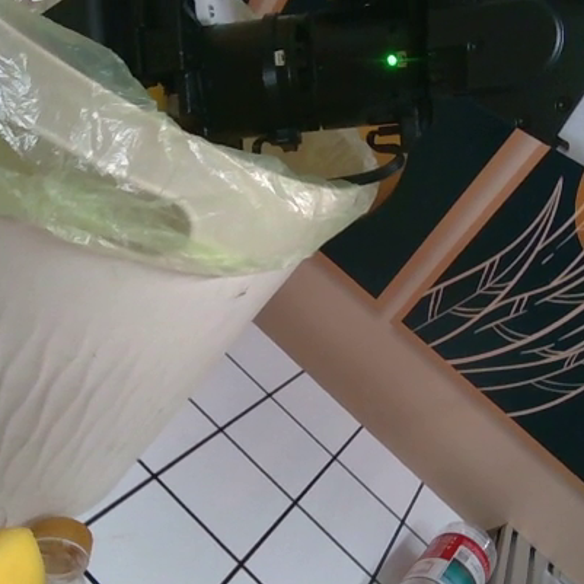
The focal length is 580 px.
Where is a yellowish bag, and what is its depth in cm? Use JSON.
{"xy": [72, 156], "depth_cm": 18.9}
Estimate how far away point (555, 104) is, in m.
0.254
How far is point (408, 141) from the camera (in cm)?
29.6
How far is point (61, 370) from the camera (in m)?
0.270
